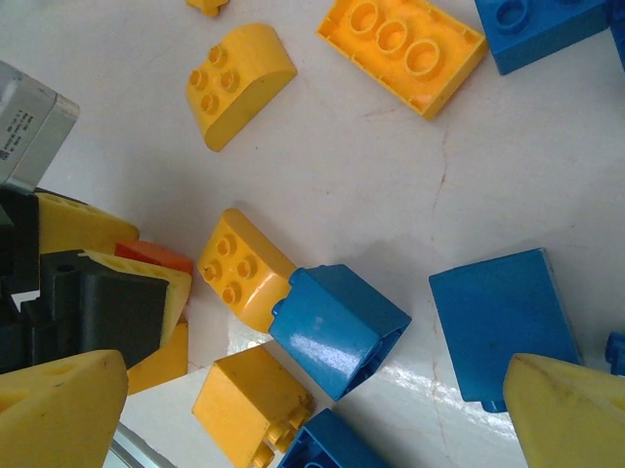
Depth of the point at (144, 44) from the viewer? (Unit: cm) A rough figure will do. Format: JSON

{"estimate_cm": 25}

Who is nearer to the camera, the point at (364, 251) or the point at (493, 367)? Format: JSON

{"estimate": "point at (493, 367)"}

What's farther from the viewpoint: the point at (62, 240) or the point at (541, 148)? Format: JSON

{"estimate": "point at (62, 240)"}

Say the depth of the point at (381, 196). (Unit: cm) A rough figure will do. Format: JSON

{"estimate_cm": 16}

How far is the point at (70, 216) from where the picture was taken? (Unit: cm) A rough figure will do. Format: JSON

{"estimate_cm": 22}

